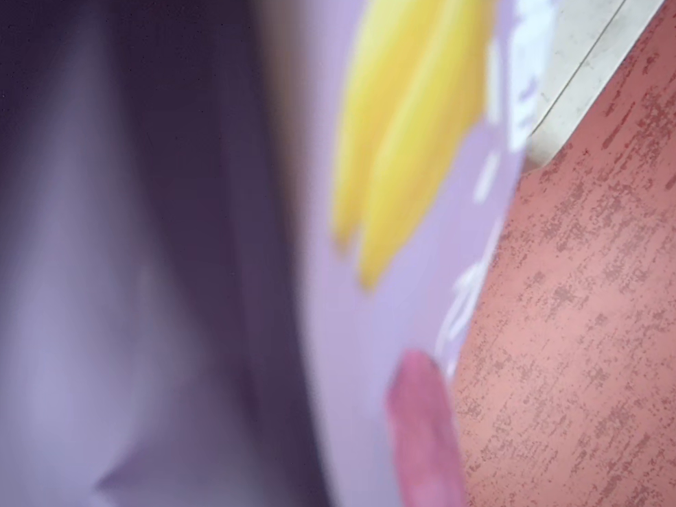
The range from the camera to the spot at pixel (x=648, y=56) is 23.1 inches.
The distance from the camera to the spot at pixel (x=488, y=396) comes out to 25.0 inches.
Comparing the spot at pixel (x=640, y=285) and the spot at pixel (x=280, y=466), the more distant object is the spot at pixel (x=640, y=285).
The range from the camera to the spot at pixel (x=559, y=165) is 23.7 inches.
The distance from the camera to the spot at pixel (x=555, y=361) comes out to 24.8 inches.
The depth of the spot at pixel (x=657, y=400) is 24.9 inches.
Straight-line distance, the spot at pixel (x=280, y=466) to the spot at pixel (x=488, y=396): 23.6 inches.
